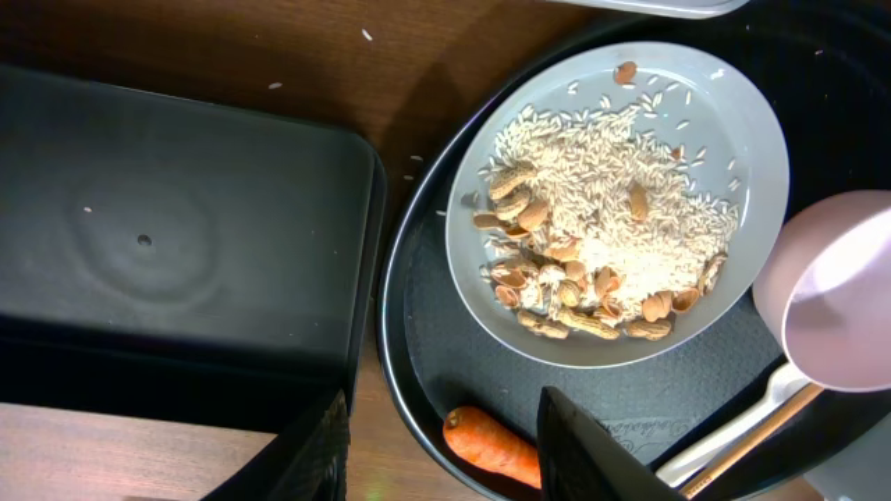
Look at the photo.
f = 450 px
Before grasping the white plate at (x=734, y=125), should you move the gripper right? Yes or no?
yes

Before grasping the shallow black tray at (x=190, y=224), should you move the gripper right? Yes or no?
no

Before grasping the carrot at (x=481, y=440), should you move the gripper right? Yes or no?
yes

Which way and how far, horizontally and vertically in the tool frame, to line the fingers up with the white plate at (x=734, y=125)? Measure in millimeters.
right 152 mm and up 27 mm

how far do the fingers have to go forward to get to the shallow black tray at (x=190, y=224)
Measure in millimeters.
169 mm

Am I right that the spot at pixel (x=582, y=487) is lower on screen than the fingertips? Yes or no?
yes

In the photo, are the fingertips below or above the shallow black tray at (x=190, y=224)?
below

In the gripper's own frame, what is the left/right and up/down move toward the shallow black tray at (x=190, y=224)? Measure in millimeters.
left 148 mm and down 29 mm

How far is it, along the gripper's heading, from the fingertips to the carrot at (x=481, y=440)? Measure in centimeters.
14.0 cm

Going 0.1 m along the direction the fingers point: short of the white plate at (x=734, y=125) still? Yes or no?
yes

